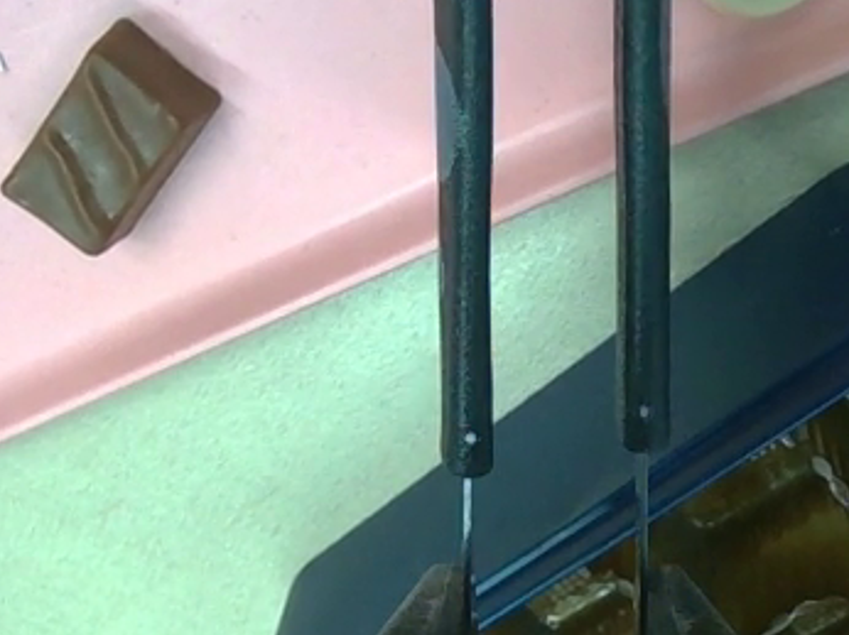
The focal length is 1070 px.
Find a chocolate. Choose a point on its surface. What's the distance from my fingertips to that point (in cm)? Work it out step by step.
Where the fingertips would meet: at (558, 585), depth ≈ 15.0 cm
Chocolate: at (133, 109), depth ≈ 17.3 cm
Ahead = object depth - fingertip depth = 17.3 - 15.0 = 2.3 cm
Right of the fingertips ≈ -6.9 cm
Down from the fingertips ≈ -7.5 cm
Total distance = √(ahead² + right² + down²) = √(2.3² + (-6.9)² + (-7.5)²) = 10.4 cm
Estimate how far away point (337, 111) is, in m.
0.187
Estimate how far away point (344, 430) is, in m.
0.229
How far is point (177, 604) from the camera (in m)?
0.258
